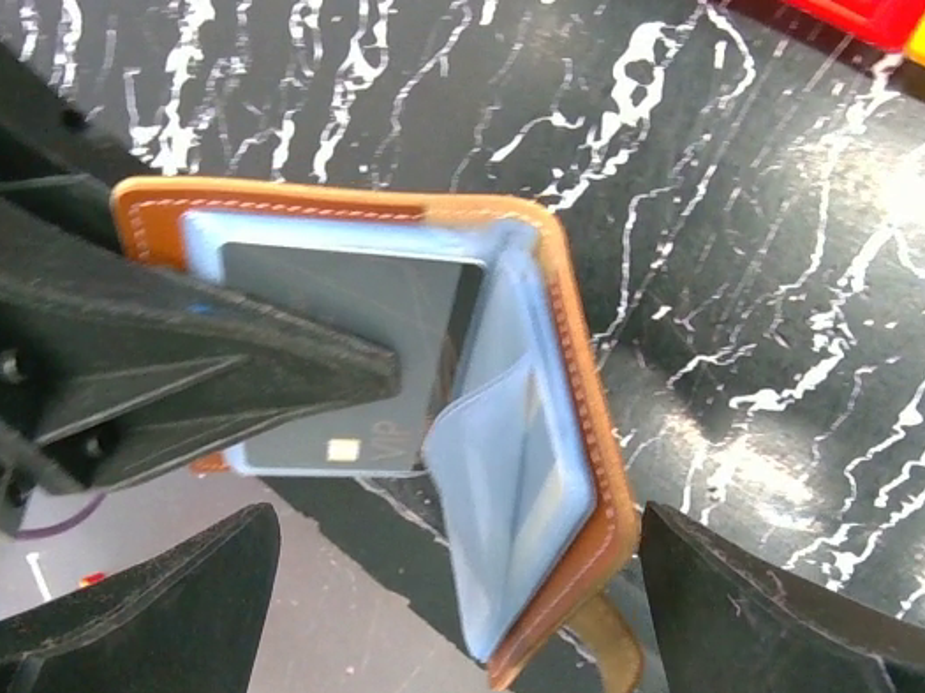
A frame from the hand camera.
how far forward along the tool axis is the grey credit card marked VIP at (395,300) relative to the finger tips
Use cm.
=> 3.8
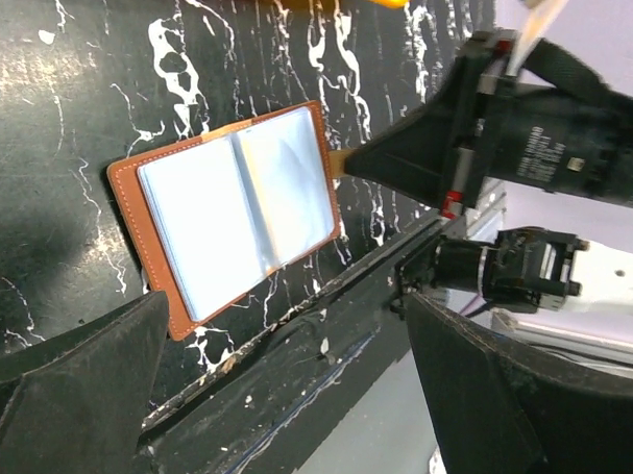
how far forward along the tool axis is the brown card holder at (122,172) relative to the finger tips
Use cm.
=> 7.6
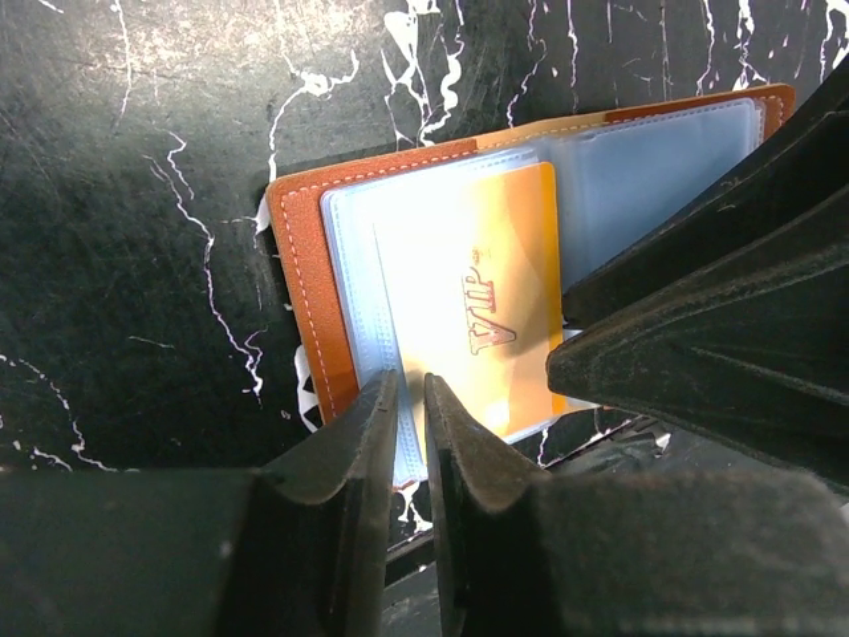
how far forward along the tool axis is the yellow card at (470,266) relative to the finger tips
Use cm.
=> 2.3
